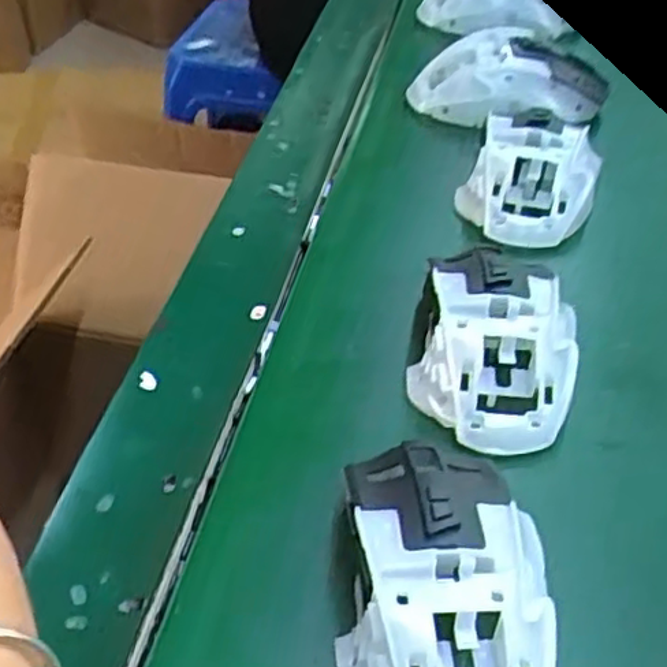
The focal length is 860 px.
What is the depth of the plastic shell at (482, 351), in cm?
35.0
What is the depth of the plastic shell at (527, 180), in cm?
43.4
